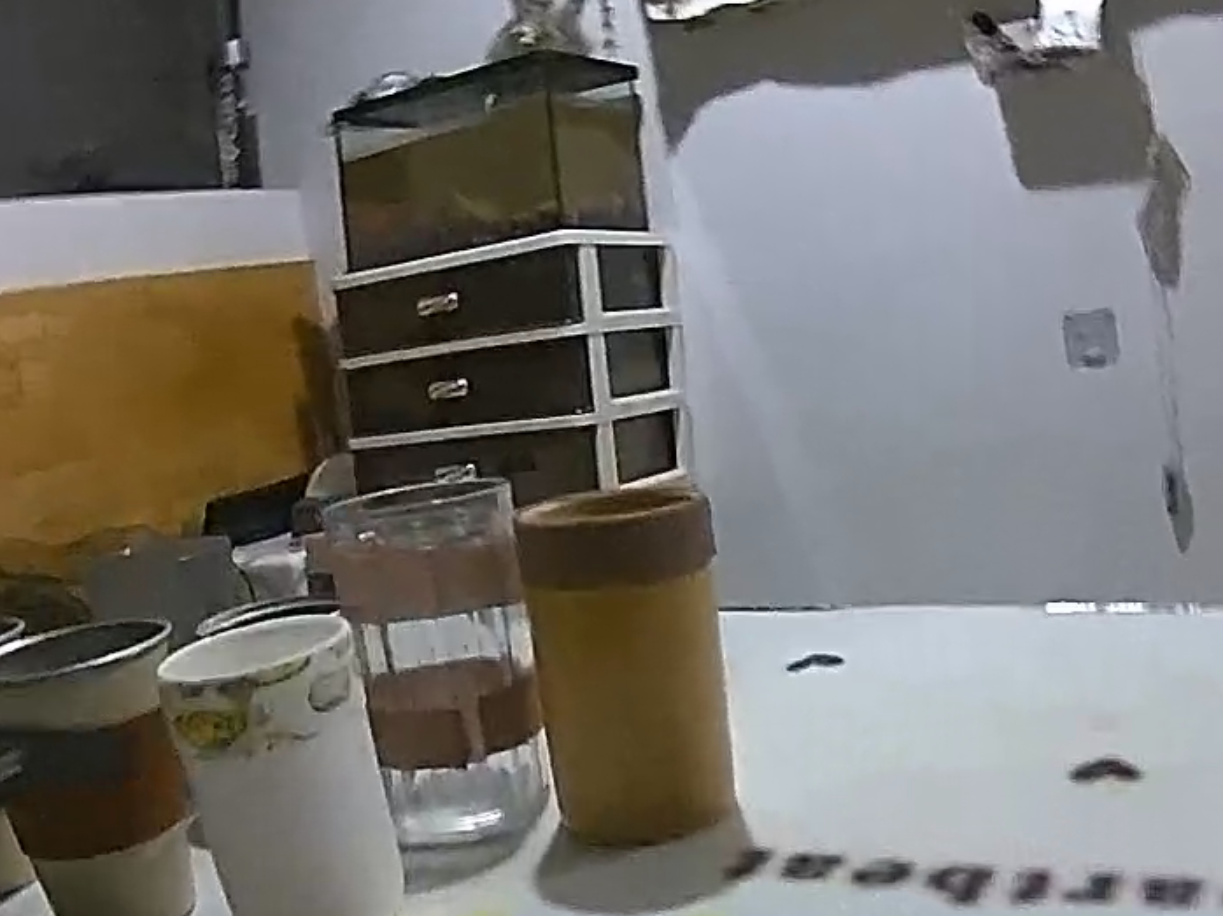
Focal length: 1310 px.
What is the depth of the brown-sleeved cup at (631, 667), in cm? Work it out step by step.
Physical size ≈ 6.6 cm
Opposite edges: (539, 679), (720, 656)
Apparent size = √((720 - 539)² + (679 - 656)²) = 182 px
Depth = focal length · physical size / apparent size = 1310 · 6.6 / 182 = 47.5 cm
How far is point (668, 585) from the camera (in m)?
0.457
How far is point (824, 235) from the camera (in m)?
1.371
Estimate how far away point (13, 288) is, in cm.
124.9
